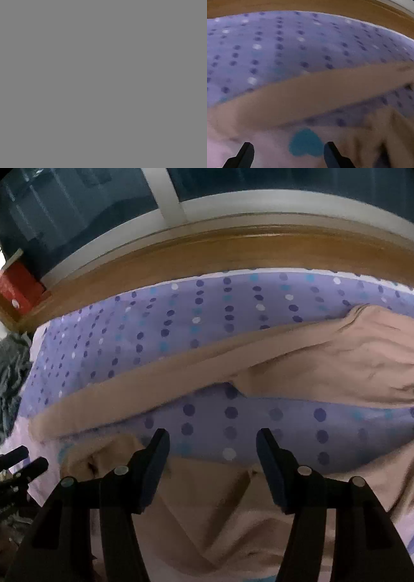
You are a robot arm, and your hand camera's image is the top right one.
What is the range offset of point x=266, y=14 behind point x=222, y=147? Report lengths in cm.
16.0
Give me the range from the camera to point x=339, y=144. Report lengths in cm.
16.3
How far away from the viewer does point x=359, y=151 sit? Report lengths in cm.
15.8
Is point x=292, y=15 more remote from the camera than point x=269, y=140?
yes
